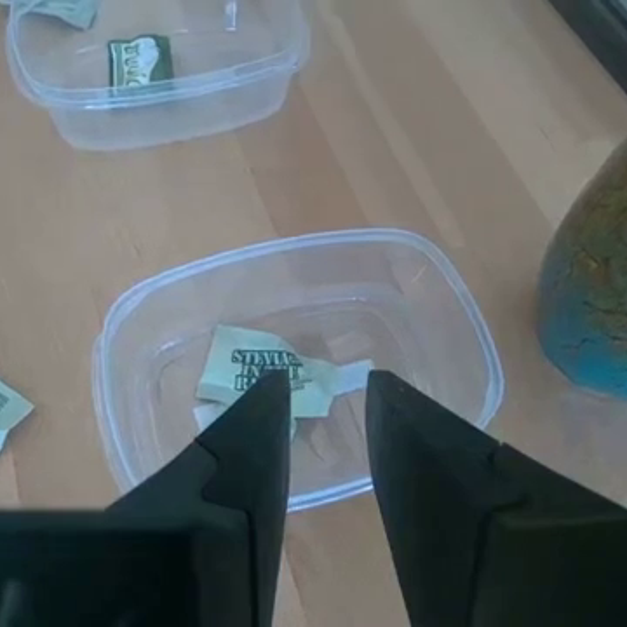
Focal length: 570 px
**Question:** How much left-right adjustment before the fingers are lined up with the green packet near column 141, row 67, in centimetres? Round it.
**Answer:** 9 cm to the left

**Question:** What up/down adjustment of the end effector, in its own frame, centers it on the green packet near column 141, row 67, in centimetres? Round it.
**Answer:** 7 cm up

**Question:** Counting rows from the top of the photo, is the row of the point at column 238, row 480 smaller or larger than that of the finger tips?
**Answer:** larger

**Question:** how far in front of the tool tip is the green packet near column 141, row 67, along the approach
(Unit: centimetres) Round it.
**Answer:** 25 cm

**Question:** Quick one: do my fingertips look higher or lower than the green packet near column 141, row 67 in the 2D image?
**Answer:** lower

